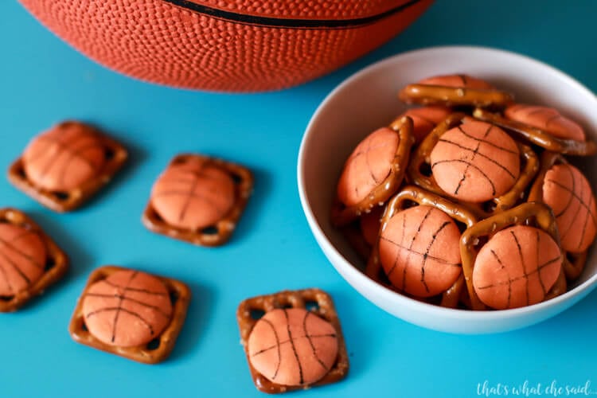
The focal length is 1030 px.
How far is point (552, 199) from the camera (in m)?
0.250
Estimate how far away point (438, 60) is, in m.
0.285
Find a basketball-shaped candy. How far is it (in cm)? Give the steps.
Pixel: (126, 308)
Endpoints: (83, 313), (171, 303)
Apparent size = √((171 - 83)² + (313 - 303)²) = 89 px
Real size ≈ 2.3 cm
Depth = focal length × real size / apparent size = 1030 × 2.3 / 89 = 26.6 cm
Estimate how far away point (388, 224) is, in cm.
25.4
